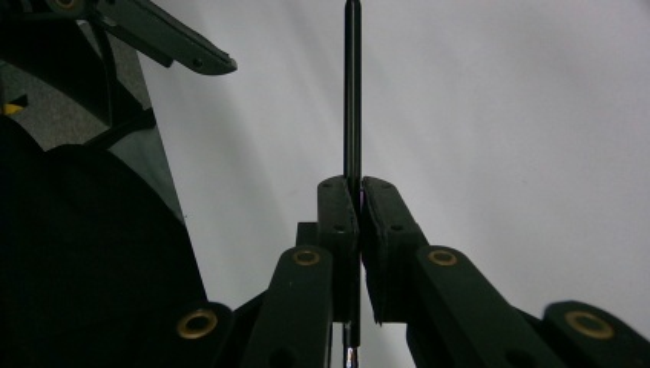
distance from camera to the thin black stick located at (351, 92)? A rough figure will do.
It's 90 millimeters away.
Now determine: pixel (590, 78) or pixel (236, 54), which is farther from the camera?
Pixel (236, 54) is farther.
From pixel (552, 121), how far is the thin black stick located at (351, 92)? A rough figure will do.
163 millimeters
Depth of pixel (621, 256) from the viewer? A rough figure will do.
Somewhere near 171 millimeters.
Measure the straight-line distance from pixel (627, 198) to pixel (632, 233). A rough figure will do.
Looks like 19 millimeters.
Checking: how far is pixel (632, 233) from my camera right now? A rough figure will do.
Its depth is about 173 millimeters.
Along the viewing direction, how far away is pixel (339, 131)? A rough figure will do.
212 millimeters, roughly.
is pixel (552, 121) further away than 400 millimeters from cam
No
